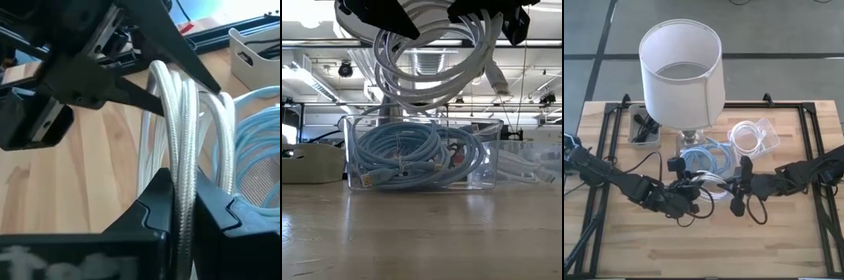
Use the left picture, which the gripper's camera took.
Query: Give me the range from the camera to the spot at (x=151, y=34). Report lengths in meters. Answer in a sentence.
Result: The distance from the camera to the spot at (x=151, y=34) is 0.137 meters.
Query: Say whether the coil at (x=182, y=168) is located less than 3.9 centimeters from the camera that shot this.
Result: no
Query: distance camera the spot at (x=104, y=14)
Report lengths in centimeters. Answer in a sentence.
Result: The camera is separated from the spot at (x=104, y=14) by 15.5 centimeters.
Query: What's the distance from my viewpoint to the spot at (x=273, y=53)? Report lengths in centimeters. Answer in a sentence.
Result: In this image, the depth of the spot at (x=273, y=53) is roughly 46.4 centimeters.
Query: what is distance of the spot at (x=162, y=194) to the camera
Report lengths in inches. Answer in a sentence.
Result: The spot at (x=162, y=194) lies at roughly 3.1 inches from the camera.
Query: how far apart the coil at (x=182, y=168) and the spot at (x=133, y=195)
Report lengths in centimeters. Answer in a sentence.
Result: As the crow flies, the coil at (x=182, y=168) to the spot at (x=133, y=195) is 28.3 centimeters.
